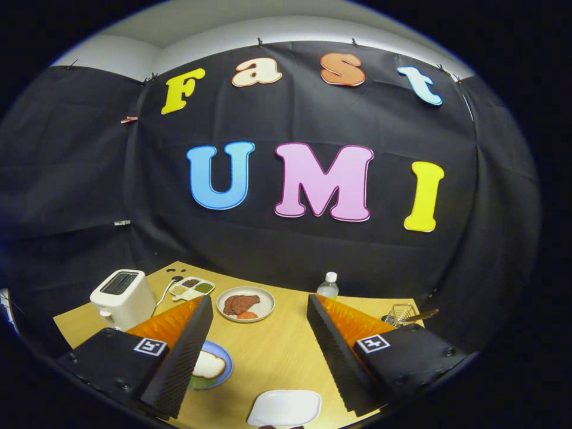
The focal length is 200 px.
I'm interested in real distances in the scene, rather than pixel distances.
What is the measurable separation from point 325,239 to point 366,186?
0.271 meters

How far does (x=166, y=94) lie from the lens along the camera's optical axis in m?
0.755

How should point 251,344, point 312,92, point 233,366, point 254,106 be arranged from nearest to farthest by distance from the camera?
point 233,366
point 251,344
point 312,92
point 254,106

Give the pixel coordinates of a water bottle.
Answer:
(329, 286)

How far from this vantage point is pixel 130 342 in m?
0.049

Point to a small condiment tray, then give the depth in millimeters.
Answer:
(188,284), 671 millimeters

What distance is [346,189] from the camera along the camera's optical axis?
0.673 metres

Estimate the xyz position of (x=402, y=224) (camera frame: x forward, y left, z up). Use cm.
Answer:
(64.7, -44.4, -3.9)

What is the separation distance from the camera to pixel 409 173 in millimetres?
611

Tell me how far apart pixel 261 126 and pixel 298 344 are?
86.5cm

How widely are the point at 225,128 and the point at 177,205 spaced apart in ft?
1.554

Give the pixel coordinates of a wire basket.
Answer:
(400, 313)

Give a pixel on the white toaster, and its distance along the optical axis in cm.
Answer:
(122, 296), 31.9 cm

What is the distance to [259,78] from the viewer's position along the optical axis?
66.2cm

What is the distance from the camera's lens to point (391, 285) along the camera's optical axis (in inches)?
27.15

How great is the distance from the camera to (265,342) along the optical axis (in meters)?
0.433

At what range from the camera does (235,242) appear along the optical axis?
809 millimetres

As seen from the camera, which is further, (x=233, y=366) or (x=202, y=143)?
(x=202, y=143)

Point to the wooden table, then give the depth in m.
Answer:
(268, 351), 0.397 m

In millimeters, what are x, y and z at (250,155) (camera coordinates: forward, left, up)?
(726, 133, 265)

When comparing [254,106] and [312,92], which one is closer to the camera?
[312,92]

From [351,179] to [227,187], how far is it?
481 millimetres

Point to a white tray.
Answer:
[285, 408]
